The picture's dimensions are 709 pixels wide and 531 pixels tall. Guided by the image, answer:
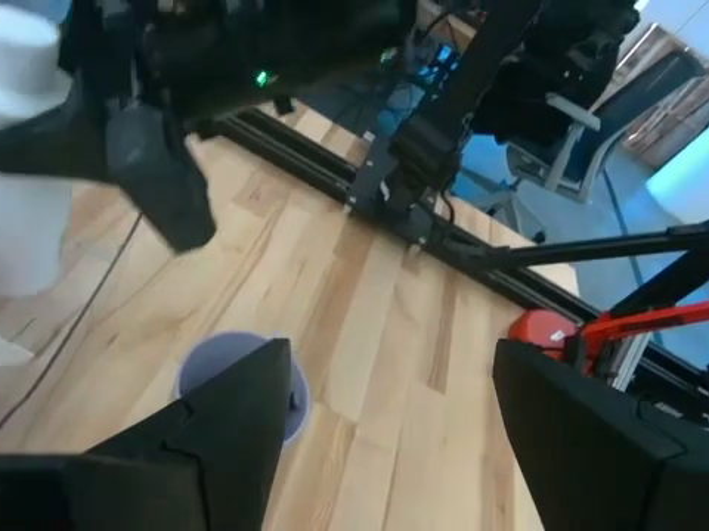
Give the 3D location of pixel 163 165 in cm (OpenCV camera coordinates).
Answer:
(-6.7, -3.5, 16.7)

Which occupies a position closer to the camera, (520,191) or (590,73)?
(590,73)

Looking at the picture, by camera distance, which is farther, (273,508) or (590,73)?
(590,73)

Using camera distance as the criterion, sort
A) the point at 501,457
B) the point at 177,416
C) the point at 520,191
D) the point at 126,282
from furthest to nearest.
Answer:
the point at 520,191, the point at 501,457, the point at 126,282, the point at 177,416

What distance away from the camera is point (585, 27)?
5.060 feet

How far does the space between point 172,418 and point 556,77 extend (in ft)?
6.134

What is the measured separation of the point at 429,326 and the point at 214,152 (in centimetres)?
33.9

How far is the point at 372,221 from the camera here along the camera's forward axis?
650mm

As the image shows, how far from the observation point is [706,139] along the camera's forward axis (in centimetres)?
375.5

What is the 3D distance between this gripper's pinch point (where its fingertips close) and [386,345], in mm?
413

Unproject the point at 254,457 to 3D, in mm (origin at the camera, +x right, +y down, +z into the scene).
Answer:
(-16, 31, 78)

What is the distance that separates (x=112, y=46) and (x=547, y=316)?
0.589 meters

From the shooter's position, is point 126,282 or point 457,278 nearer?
point 126,282

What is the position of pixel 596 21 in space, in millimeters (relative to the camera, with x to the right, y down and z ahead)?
(789, -799, 1550)

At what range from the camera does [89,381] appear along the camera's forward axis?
356 mm

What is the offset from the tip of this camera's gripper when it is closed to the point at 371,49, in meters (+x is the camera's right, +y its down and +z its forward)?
(-0.003, -0.120, 0.111)

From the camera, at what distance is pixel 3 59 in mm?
193

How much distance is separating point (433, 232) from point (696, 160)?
13.798ft

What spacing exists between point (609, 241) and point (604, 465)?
1.977 ft

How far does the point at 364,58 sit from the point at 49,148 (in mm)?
144

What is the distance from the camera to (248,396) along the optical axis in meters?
0.075

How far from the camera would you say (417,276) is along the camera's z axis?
2.034ft

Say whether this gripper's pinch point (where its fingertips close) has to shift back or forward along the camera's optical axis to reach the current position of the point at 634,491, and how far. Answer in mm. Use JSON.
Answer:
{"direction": "back", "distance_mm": 47}

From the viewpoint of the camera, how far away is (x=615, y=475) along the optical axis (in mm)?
66

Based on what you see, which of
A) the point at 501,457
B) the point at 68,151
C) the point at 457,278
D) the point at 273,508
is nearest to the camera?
the point at 68,151

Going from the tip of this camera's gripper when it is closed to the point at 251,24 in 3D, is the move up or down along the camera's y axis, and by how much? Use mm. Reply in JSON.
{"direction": "up", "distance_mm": 121}

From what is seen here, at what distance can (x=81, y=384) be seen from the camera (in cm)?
35.3
